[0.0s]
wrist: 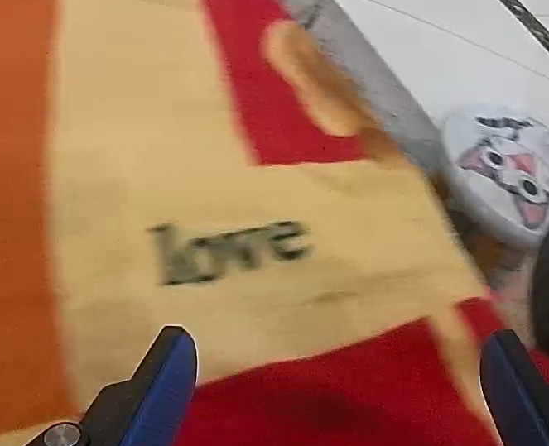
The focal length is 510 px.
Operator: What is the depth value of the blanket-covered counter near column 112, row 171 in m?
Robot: 0.201 metres.
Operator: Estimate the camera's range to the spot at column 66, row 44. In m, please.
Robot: 0.241 metres.
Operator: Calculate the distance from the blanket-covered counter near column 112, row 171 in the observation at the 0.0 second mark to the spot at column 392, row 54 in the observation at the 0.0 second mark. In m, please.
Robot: 0.992 metres.
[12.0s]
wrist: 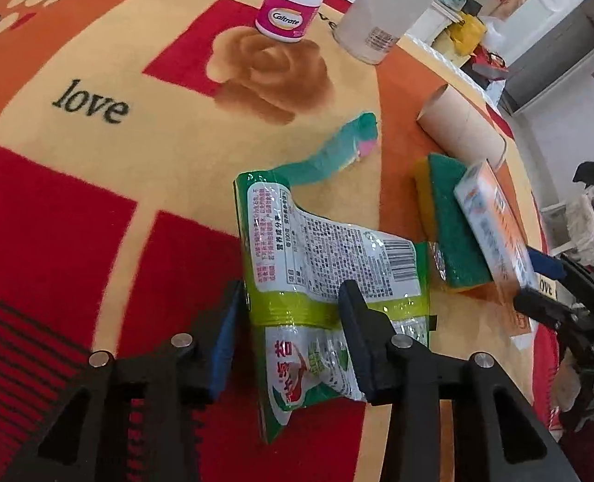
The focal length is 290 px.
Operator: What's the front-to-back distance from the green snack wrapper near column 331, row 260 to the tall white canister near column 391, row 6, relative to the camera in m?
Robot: 0.072 metres.
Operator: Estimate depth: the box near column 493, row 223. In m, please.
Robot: 0.160 metres.
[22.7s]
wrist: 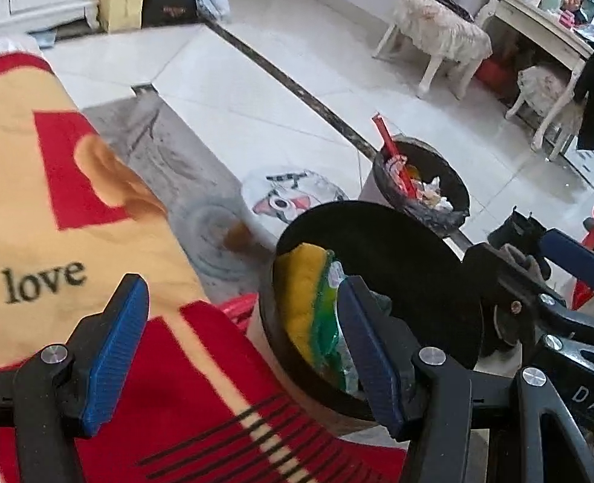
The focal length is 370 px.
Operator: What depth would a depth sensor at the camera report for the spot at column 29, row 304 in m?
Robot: 0.175 metres.
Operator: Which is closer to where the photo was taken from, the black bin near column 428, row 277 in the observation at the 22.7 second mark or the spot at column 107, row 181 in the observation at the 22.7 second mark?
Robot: The spot at column 107, row 181 in the observation at the 22.7 second mark.
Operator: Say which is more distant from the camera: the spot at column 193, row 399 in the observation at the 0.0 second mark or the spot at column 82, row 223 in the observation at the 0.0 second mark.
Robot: The spot at column 82, row 223 in the observation at the 0.0 second mark.
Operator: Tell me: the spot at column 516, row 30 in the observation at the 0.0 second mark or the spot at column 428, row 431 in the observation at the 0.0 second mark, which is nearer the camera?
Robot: The spot at column 428, row 431 in the observation at the 0.0 second mark.
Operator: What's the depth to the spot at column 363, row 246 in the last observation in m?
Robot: 0.386 metres.
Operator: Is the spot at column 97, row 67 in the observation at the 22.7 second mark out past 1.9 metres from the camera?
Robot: No.
